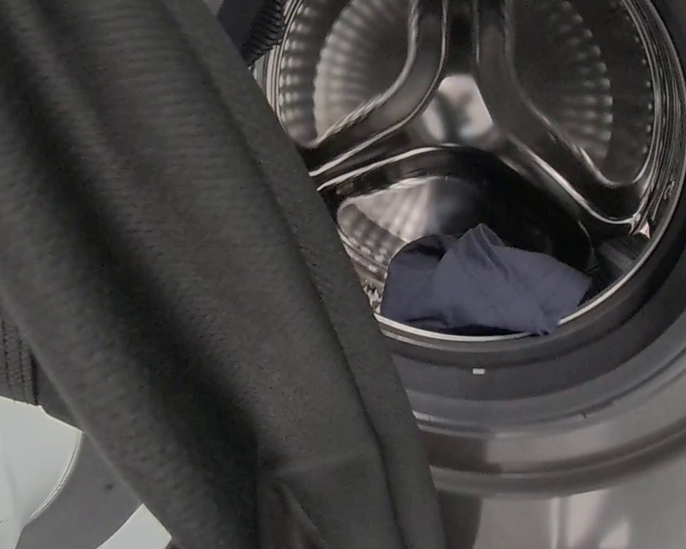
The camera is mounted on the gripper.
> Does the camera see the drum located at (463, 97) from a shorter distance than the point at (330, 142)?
yes
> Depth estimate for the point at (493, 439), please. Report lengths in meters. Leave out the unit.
0.231
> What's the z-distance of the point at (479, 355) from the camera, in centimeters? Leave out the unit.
27.4
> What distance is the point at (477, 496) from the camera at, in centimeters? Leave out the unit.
26.0
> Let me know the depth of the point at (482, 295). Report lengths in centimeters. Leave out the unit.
28.8
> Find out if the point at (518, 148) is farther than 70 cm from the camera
no
